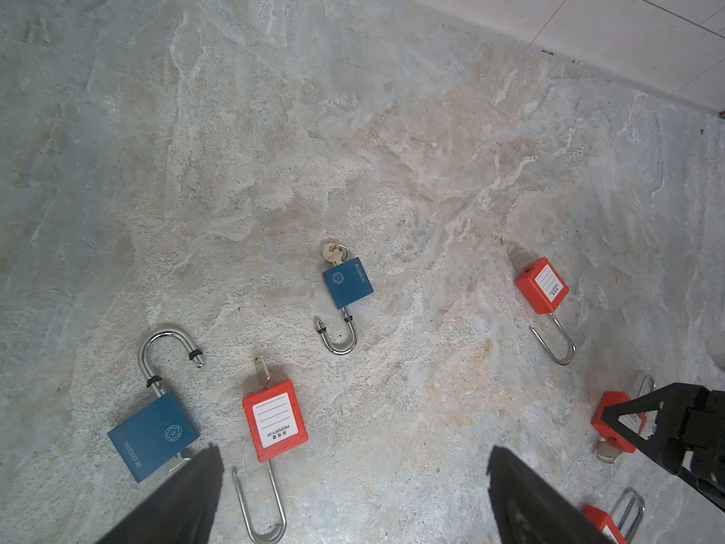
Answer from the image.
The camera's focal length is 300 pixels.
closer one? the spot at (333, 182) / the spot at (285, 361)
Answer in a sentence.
It's the spot at (285, 361).
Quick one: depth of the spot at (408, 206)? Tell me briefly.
33.0 centimeters or so.
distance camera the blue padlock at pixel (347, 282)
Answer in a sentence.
The camera is 27.4 centimeters from the blue padlock at pixel (347, 282).
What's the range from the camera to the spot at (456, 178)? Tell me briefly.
Close to 36.0 centimeters.
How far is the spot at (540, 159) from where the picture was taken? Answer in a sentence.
I'd say 41.1 centimeters.
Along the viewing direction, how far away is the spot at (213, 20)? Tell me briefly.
Roughly 31.3 centimeters from the viewpoint.
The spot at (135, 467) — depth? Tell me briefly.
Approximately 19.5 centimeters.
